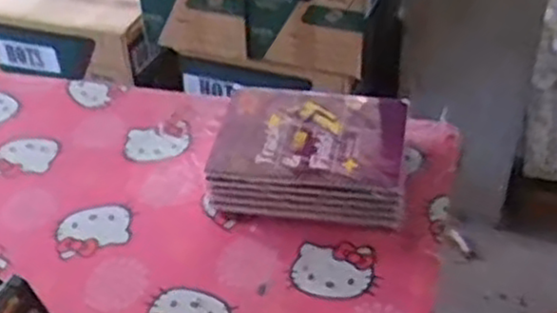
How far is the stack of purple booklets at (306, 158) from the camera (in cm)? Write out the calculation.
Endpoints: (211, 149), (403, 166)
True span: about 20.8 cm
Apparent span = sqrt((403 - 211)^2 + (166 - 149)^2) = 193 px
Focal length: about 750 px
Depth = focal length * true span / apparent span = 750 * 20.8 / 193 = 80.8 cm
